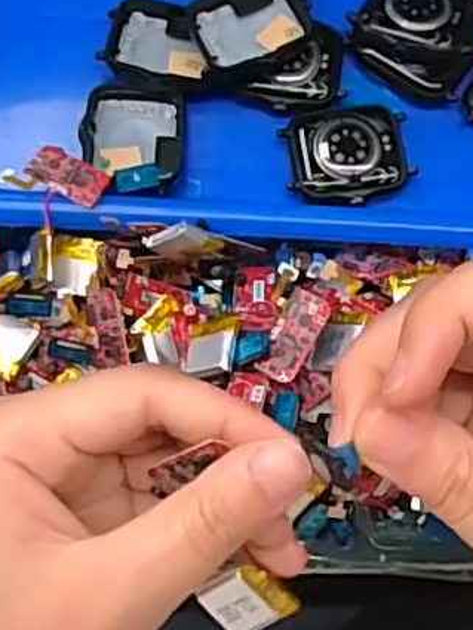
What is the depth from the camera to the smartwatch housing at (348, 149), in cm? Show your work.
Edge pixels: (290, 172), (413, 172)
Physical size across the line of sight ≈ 4.5 cm
Size in the image = 413 − 290 = 123 px
Focal length ≈ 830 px
Distance = focal length × physical size ÷ size in the image = 830 × 4.5 ÷ 123 = 30.4 cm
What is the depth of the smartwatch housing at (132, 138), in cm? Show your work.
Edge pixels: (132, 85), (132, 194)
Physical size across the line of sight ≈ 4.0 cm
Size in the image = 194 − 85 = 109 px
Distance = focal length × physical size ÷ size in the image = 830 × 4.0 ÷ 109 = 30.5 cm
